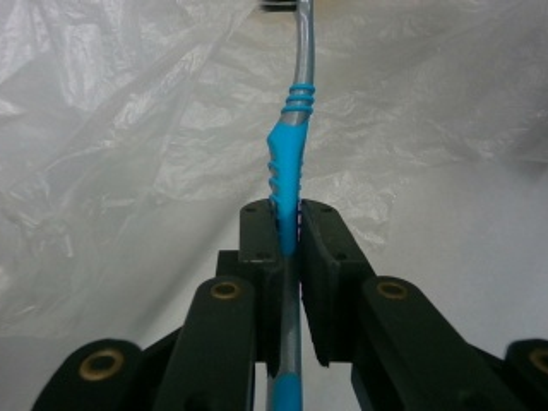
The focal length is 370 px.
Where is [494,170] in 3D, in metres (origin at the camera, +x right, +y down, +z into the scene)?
(0.129, -0.021, 0.225)

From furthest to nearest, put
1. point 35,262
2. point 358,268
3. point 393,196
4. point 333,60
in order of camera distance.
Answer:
point 333,60 > point 393,196 > point 35,262 > point 358,268

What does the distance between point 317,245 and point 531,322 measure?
174mm

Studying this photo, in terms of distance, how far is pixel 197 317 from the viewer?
62mm

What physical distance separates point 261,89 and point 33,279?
16.3 centimetres

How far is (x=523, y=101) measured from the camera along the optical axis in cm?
24.5

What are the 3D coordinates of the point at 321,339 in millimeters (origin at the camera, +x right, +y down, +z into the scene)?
(10, 29, 80)

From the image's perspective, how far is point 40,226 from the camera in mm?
186

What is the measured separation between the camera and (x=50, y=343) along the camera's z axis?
168 millimetres

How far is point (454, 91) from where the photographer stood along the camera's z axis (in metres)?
0.242

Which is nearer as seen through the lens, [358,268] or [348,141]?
[358,268]

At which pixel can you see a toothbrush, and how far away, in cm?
(286, 163), 9.3 cm

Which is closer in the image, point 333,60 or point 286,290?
point 286,290

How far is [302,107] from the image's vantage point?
0.091 meters

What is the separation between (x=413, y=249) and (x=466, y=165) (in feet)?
0.212

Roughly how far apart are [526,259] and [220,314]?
0.674 ft

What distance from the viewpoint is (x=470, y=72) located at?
0.248 m

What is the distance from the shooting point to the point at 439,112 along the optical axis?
0.771ft
